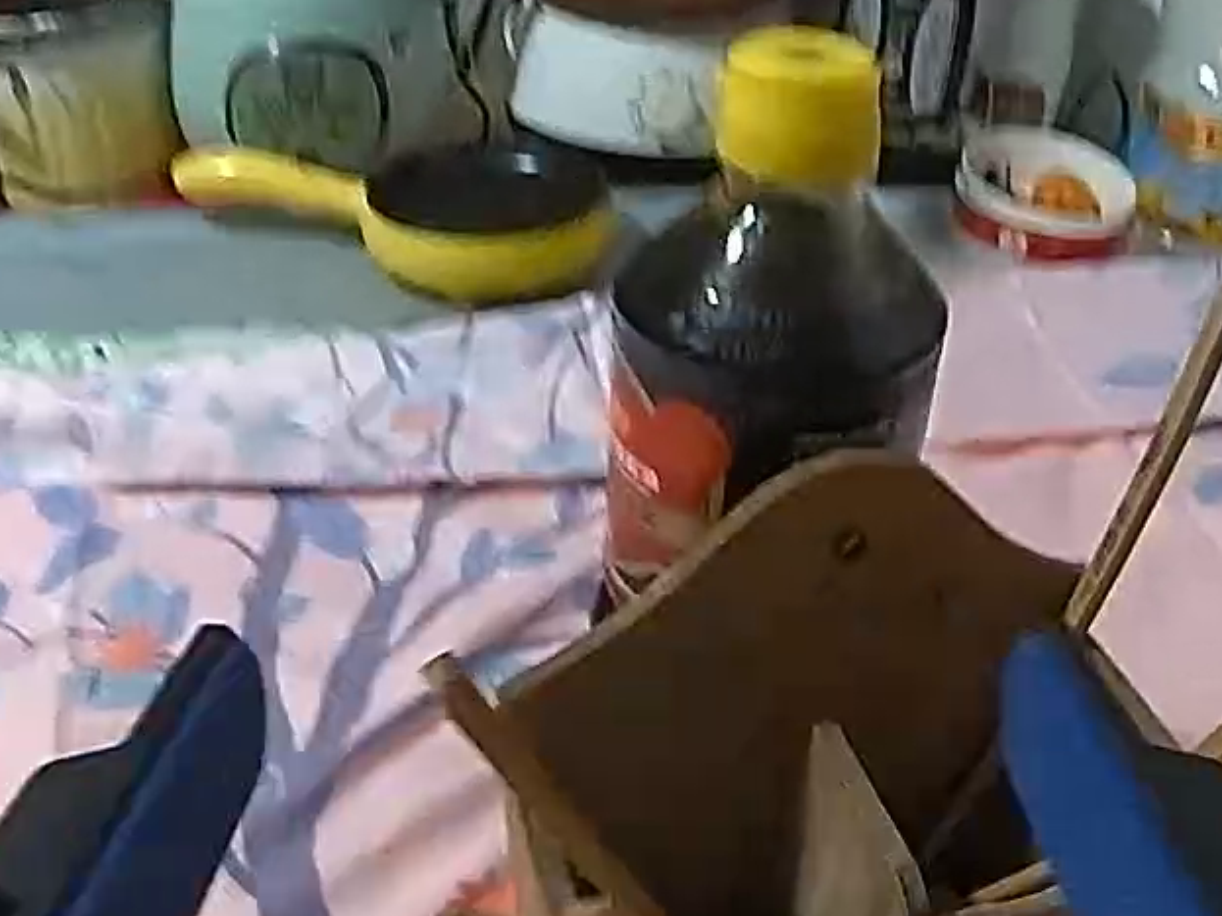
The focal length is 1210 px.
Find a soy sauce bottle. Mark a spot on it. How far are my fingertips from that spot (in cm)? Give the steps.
Where the fingertips would meet: pixel (637, 643), depth ≈ 13.1 cm
Soy sauce bottle: pixel (781, 326), depth ≈ 24.6 cm
Ahead = object depth - fingertip depth = 24.6 - 13.1 = 11.5 cm
Right of the fingertips ≈ 2.9 cm
Down from the fingertips ≈ -3.5 cm
Straight-line distance = sqrt(ahead^2 + right^2 + down^2) = sqrt(11.5^2 + 2.9^2 + (-3.5)^2) = 12.4 cm
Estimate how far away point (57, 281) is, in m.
0.69
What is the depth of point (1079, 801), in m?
0.10
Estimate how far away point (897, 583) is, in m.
0.25
